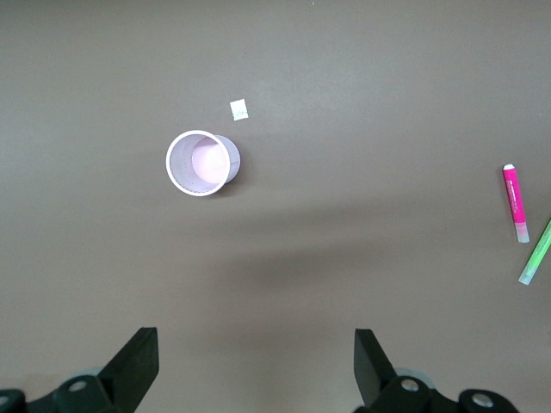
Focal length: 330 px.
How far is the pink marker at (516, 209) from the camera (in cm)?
55.3
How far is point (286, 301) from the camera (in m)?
0.60
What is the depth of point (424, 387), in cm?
10.3
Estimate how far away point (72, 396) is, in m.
0.10
